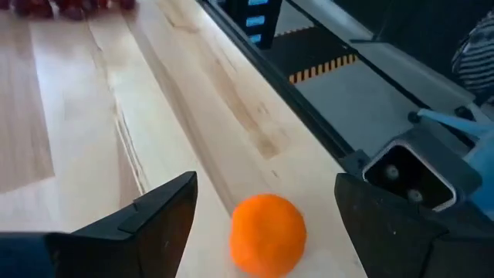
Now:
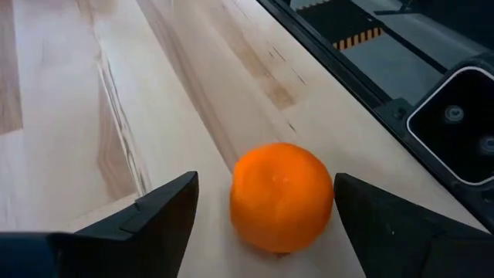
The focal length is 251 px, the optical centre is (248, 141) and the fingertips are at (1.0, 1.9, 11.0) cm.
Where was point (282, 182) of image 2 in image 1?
[270, 230]
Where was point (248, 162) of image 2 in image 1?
[244, 211]
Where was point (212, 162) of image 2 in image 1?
[214, 205]
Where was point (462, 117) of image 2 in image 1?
[398, 175]
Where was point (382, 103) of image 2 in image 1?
[346, 154]
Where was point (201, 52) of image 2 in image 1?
[201, 106]
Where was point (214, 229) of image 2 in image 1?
[217, 258]
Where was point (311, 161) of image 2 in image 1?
[292, 212]
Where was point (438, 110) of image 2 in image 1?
[382, 168]
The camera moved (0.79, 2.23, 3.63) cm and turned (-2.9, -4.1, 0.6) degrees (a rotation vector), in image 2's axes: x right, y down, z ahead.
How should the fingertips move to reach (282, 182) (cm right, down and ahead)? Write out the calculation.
In image 1: (270, 230)
Lens distortion: small
Without the rotation = (270, 230) rotated by (2.9, 4.1, -0.6) degrees = (289, 216)
Parallax in y = 216 - 182 = 34 px
Pixels from centre = 216 - 141 = 75 px
Depth = (focal length · move down - pixels from centre · move ahead) / parallax = (251 · 2.23 - 75 · 3.63) / 34 = (559.73 - 272.25) / 34 = 287.48 / 34 = 8.5 cm
Right of the camera = (x - centre x) · depth / focal length = (282 - 248) · 8.5 / 251 = 1.2 cm
Down from the camera = (y - centre y) · depth / focal length = (182 - 141) · 8.5 / 251 = 1.4 cm
Offset = (right, down, depth) - fingertips = (1.2, 1.4, 8.5) - (1.0, 1.9, 11.0) = (0.2, -0.5, -2.5) cm
Between the fingers? maybe
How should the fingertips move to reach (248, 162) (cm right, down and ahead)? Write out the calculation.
In image 1: (244, 211)
Lens distortion: small
Without the rotation = (244, 211) rotated by (2.9, 4.1, -0.6) degrees = (263, 198)
Parallax in y = 198 - 162 = 36 px
Pixels from centre = 198 - 141 = 57 px
Depth = (focal length · move down - pixels from centre · move ahead) / parallax = (251 · 2.23 - 57 · 3.63) / 36 = (559.73 - 206.91) / 36 = 352.82 / 36 = 9.8 cm
Right of the camera = (x - centre x) · depth / focal length = (248 - 248) · 9.8 / 251 = 0.0 cm
Down from the camera = (y - centre y) · depth / focal length = (162 - 141) · 9.8 / 251 = 0.8 cm
Offset = (right, down, depth) - fingertips = (0.0, 0.8, 9.8) - (1.0, 1.9, 11.0) = (-1.0, -1.1, -1.2) cm
Between the fingers? maybe
